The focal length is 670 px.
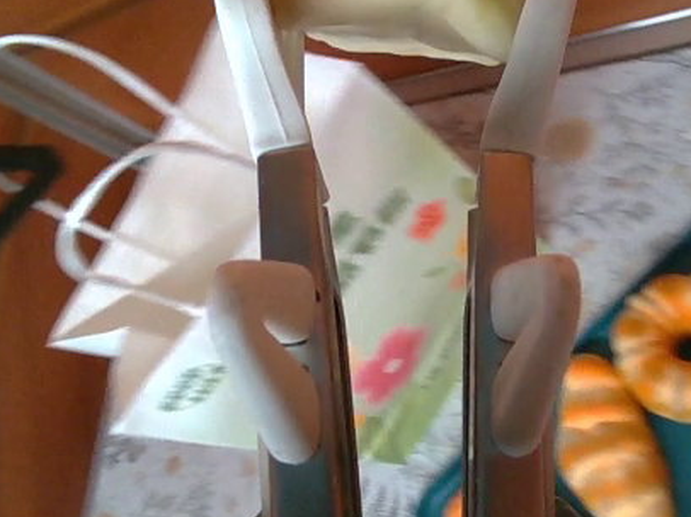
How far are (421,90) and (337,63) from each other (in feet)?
1.14

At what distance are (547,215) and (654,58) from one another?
14.2 centimetres

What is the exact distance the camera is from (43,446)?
749mm

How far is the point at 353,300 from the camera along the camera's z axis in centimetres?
37.6

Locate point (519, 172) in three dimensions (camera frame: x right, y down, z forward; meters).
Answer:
(0.023, -0.011, 0.086)

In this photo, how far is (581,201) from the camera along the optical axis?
0.50 meters

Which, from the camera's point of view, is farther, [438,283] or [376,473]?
[376,473]

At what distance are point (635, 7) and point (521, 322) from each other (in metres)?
0.53

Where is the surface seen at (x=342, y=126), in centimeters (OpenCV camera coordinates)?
(-0.1, -5.9, 30.8)

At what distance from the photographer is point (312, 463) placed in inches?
2.90

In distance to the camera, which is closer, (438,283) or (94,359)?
(438,283)

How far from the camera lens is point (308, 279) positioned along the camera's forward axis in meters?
0.08

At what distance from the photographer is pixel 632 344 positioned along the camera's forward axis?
384 mm

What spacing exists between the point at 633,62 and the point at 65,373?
67.2 centimetres

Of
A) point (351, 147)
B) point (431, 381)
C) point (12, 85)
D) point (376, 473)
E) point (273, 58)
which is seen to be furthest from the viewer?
point (12, 85)

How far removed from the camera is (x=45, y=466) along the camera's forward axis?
2.456ft

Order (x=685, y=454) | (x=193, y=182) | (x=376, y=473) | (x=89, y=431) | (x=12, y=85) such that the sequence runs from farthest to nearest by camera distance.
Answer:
(x=89, y=431)
(x=12, y=85)
(x=376, y=473)
(x=685, y=454)
(x=193, y=182)

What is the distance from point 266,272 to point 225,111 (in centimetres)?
29.6

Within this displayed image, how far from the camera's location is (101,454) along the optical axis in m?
0.73

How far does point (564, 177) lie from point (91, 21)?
0.47m

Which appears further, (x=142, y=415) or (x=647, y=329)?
(x=647, y=329)

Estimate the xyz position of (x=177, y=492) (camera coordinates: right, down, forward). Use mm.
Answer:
(-164, 230, 647)

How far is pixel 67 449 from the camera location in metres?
0.77
